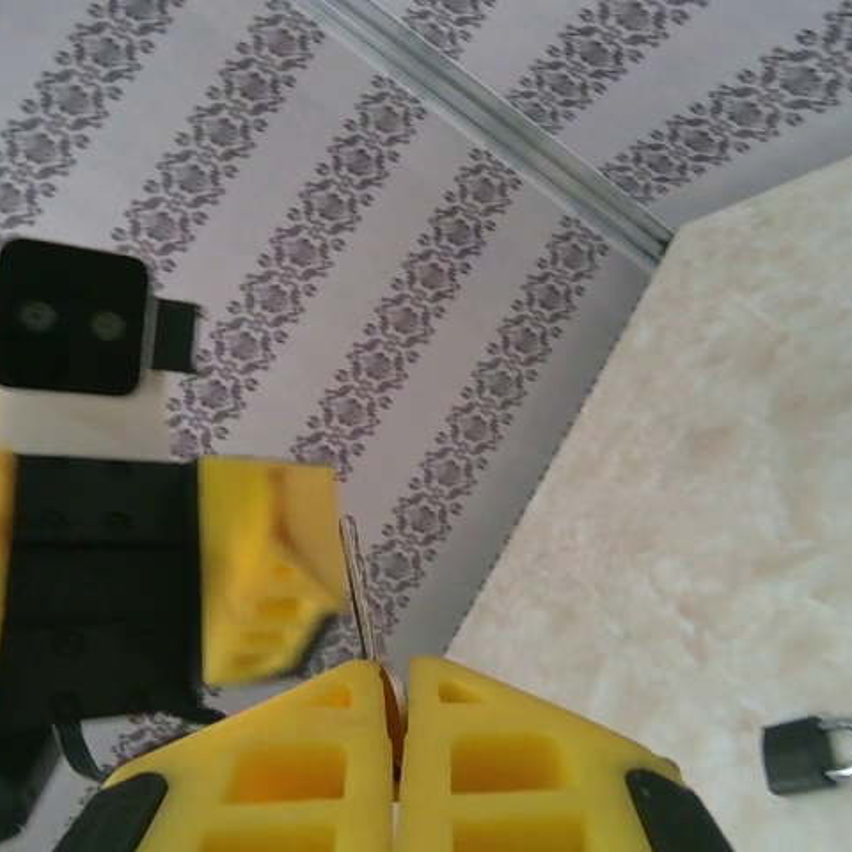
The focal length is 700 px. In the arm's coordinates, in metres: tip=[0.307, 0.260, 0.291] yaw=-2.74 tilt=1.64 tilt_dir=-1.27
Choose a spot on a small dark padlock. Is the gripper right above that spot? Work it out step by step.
Small dark padlock: pixel (817, 749)
Going straight down, the gripper lands: right of the picture
Gap right in the picture: about -0.033 m
Gap up in the picture: about 0.178 m
Picture right, in the arm's axes = (cos(yaw), sin(yaw)) = (cos(-2.74), sin(-2.74)) = (-0.920, -0.391)
Picture up, in the arm's axes = (-sin(yaw), cos(yaw)) = (0.391, -0.920)
Move = gap right * picture right + gap up * picture up = -0.033 * (-0.920, -0.391) + 0.178 * (0.391, -0.920) = (0.100, -0.151) m
Target = tip + move = (0.307, 0.260) + (0.100, -0.151) = (0.407, 0.109) m
Length of the move = sqrt(0.100^2 + (-0.151)^2) = 0.181 m
Lined up (within 0.02 m)? 0.181 >= 0.02, so no
